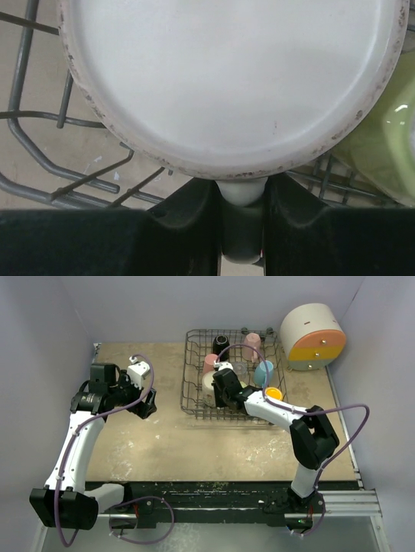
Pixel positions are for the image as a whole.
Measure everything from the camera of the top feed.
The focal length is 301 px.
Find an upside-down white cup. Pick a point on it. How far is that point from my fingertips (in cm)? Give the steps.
Where the fingertips would meet: pixel (241, 156), depth ≈ 15.0 cm
Upside-down white cup: pixel (231, 44), depth ≈ 8.8 cm
Forward = object depth - fingertip depth = 8.8 - 15.0 = -6.2 cm
Right of the fingertips ≈ -0.3 cm
Down from the fingertips ≈ -3.9 cm
Straight-line distance = √(forward² + right² + down²) = √((-6.2)² + (-0.3)² + (-3.9)²) = 7.3 cm
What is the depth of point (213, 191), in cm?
9.7
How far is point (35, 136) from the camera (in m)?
0.259
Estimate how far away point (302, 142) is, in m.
0.087
